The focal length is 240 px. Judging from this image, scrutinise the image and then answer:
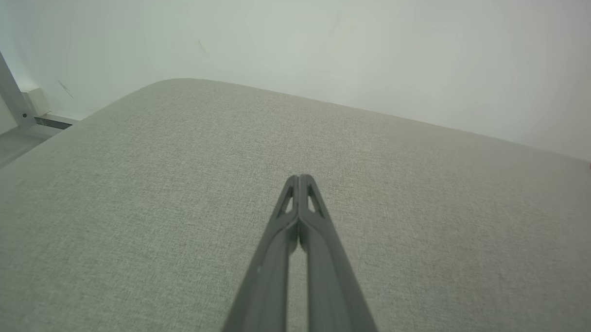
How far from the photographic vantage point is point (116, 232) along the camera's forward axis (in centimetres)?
18.8

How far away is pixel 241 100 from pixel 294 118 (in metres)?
0.103

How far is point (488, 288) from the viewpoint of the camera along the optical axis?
19.5cm

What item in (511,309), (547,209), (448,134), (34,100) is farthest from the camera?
(34,100)

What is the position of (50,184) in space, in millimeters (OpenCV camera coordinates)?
(-238, 18, 220)

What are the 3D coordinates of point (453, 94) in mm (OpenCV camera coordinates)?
(401, -182, 603)

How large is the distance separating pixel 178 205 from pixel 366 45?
549mm

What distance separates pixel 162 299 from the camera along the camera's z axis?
0.160m

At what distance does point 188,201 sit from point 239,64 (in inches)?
19.91

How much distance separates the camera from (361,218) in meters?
0.232

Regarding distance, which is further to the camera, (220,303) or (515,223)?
(515,223)

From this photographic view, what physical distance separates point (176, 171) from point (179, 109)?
0.491 feet

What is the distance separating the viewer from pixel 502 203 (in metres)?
0.280

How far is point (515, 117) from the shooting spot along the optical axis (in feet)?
2.006

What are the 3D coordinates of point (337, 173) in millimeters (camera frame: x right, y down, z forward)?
(48, 8, 276)

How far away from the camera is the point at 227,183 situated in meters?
0.243

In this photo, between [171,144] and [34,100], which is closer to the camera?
[171,144]

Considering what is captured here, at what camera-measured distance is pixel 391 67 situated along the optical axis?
58.7 centimetres

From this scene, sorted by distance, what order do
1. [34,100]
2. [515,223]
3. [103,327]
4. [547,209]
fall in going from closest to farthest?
[103,327] → [515,223] → [547,209] → [34,100]

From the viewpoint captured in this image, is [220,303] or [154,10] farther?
[154,10]

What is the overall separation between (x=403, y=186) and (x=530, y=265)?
13.9 cm

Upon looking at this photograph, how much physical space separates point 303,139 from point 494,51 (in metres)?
0.547

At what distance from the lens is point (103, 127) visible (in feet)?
0.997
